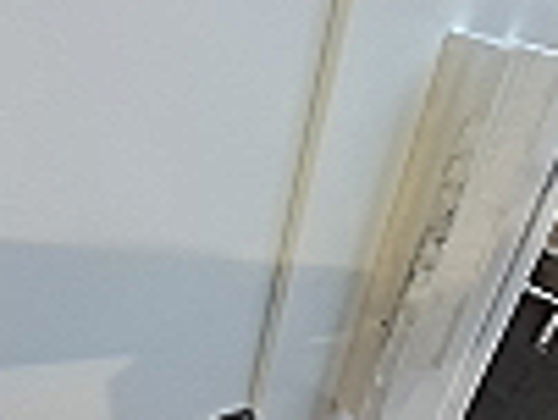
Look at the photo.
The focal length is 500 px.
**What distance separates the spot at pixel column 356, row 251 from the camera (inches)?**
Depth: 9.2 inches.

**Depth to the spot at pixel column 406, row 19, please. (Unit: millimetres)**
Its depth is about 185 millimetres.

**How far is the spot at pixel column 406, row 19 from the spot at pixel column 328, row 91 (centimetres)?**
I get 4.5 centimetres.

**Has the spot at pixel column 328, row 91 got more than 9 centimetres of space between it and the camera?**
Yes.

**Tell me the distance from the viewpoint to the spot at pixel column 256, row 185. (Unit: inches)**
That's 6.8 inches.

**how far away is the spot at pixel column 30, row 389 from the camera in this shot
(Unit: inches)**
I'd say 5.7 inches.

